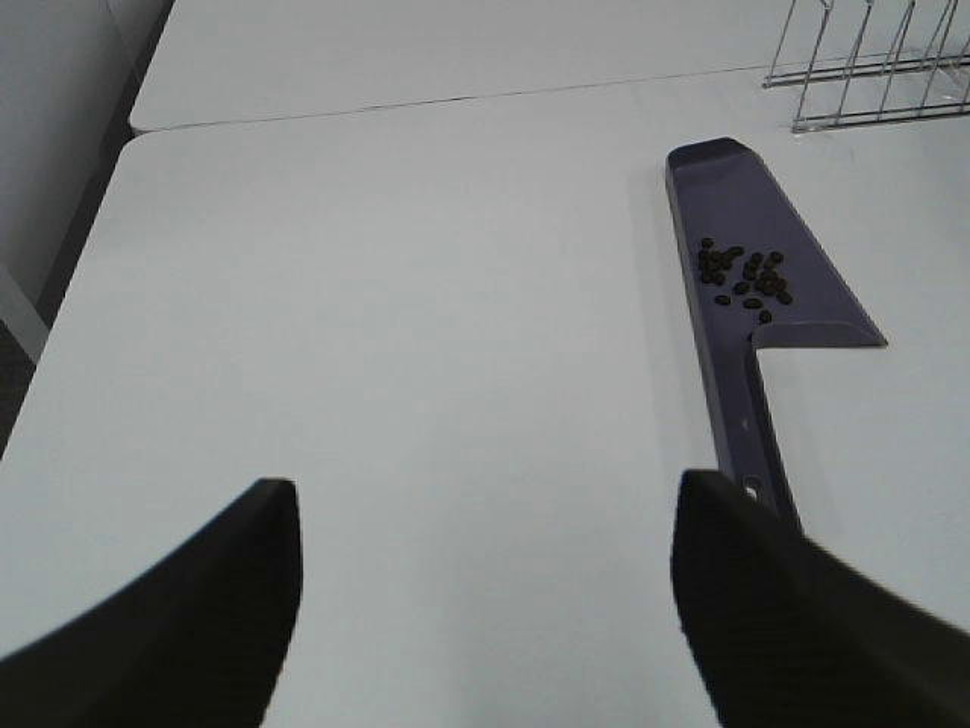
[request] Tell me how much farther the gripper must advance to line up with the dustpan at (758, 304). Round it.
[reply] Approximately 35 centimeters
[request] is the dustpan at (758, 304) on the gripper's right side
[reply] Yes
